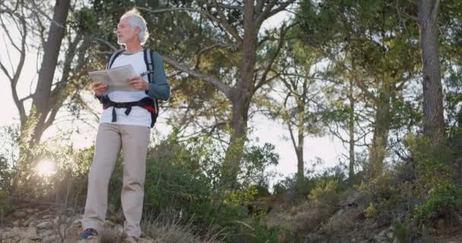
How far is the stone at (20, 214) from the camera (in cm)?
632.0
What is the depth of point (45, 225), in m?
5.848
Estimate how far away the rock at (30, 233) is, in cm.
564.8
